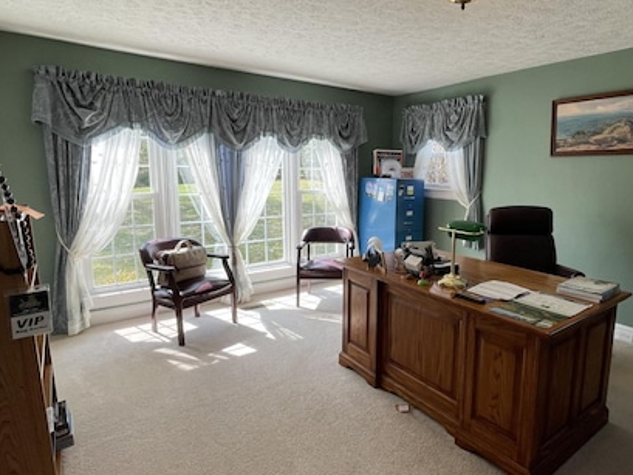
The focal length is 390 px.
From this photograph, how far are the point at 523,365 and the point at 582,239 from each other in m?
2.22

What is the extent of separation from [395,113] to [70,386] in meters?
4.33

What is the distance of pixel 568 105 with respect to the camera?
3.09m

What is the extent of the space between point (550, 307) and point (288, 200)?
3.36 m

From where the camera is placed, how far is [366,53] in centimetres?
320

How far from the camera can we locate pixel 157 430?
234 centimetres

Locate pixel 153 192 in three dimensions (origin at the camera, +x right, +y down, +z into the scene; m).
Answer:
(-1.47, -0.44, 3.97)

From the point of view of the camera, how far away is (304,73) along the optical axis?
13.3 feet

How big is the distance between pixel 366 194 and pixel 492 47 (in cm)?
232

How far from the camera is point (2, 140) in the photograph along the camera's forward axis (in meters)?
3.36

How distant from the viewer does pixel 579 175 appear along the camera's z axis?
311 cm

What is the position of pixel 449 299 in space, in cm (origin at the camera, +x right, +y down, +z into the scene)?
(69, 31, 189)

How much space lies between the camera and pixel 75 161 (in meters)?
3.51

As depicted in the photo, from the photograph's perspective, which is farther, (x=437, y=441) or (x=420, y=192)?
(x=420, y=192)

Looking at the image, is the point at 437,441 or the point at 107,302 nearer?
the point at 437,441

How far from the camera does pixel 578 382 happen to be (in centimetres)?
179

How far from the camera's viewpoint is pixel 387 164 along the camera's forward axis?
15.8 feet

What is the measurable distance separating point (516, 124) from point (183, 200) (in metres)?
3.40

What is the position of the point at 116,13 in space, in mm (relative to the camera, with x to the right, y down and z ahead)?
(-1251, -1466, 2716)

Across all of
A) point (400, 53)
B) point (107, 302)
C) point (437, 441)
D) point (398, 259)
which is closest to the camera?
point (437, 441)

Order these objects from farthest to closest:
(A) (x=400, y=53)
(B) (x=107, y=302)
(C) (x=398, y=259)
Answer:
(B) (x=107, y=302)
(A) (x=400, y=53)
(C) (x=398, y=259)

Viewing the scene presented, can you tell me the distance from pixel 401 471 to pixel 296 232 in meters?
3.15
